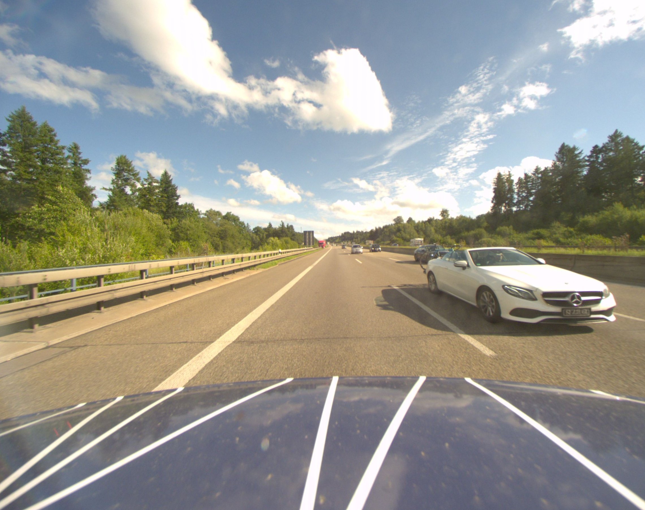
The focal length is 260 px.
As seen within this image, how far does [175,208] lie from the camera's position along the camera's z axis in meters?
75.0

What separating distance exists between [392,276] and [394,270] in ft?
9.11

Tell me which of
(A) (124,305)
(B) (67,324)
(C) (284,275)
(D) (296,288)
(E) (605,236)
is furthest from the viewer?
(E) (605,236)

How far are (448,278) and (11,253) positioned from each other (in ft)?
71.8

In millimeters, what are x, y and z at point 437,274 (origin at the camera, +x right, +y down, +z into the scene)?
(3219, 534, 6951)

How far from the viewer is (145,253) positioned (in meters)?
26.7

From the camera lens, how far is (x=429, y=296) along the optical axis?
799cm

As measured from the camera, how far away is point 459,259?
7904 millimetres

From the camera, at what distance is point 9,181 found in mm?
53198

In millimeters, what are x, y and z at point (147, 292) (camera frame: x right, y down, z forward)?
(-4746, 1028, 7398)

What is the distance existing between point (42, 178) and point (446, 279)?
6555cm

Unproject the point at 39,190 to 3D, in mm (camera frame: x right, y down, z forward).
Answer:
(-49865, -11562, 48404)

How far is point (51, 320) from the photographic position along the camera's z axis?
197 inches

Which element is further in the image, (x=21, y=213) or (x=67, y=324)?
(x=21, y=213)

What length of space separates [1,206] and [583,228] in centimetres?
12938

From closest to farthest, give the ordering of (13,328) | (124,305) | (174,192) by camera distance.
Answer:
1. (13,328)
2. (124,305)
3. (174,192)

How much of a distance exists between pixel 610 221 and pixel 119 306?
92216 mm

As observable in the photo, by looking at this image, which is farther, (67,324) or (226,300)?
(226,300)

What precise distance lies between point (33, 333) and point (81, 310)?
2.29 ft

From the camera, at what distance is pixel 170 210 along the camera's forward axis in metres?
75.9

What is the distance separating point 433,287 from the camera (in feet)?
23.7

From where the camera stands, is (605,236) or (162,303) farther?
(605,236)

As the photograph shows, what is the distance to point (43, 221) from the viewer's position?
154 ft
